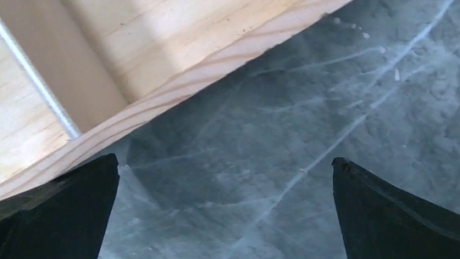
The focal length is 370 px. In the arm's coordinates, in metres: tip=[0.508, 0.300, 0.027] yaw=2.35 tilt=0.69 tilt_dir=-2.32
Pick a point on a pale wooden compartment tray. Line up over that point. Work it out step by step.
Pale wooden compartment tray: pixel (58, 22)
Where the gripper would land: (224, 156)
Gap right in the image ≈ -0.061 m
Gap up in the image ≈ 0.056 m
Image right, in the arm's axes = (cos(yaw), sin(yaw)) = (cos(2.35), sin(2.35)) = (-0.703, 0.711)
Image up, in the arm's axes = (-sin(yaw), cos(yaw)) = (-0.711, -0.703)
Move = gap right · image right + gap up · image up = -0.061 · (-0.703, 0.711) + 0.056 · (-0.711, -0.703) = (0.003, -0.083) m
Target = tip + move = (0.508, 0.300) + (0.003, -0.083) = (0.511, 0.217) m
Distance to move = √(0.003² + (-0.083)²) = 0.083 m
Lined up before moving (within 0.02 m)? 0.083 ≥ 0.02, so no
